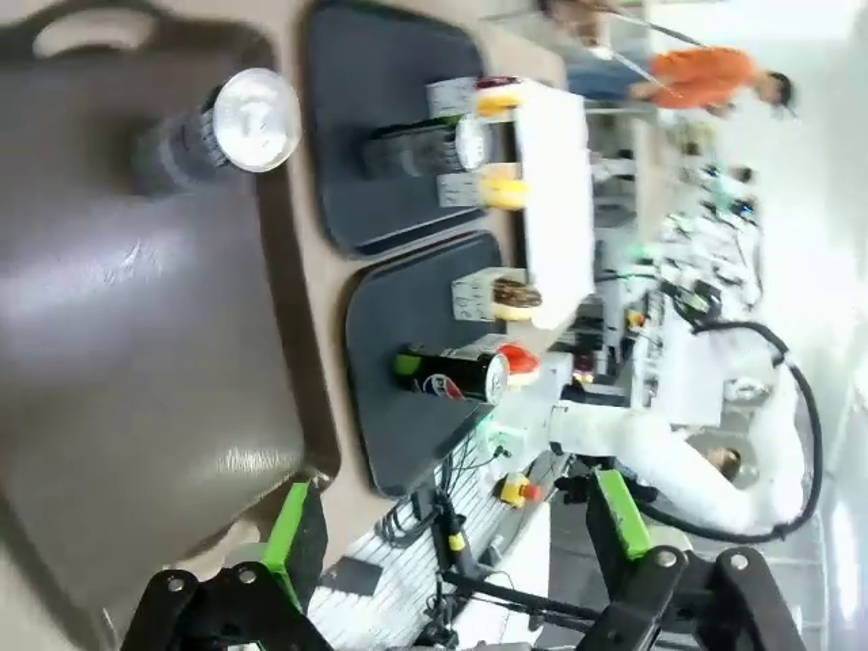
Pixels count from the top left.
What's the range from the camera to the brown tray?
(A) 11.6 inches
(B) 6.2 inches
A
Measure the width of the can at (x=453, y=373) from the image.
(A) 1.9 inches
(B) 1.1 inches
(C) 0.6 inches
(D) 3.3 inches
A
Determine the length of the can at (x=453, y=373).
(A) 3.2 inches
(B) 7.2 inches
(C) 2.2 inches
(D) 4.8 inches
D
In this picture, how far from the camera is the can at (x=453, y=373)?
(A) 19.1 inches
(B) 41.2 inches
A
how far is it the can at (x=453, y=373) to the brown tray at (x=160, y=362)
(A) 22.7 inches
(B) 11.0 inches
B
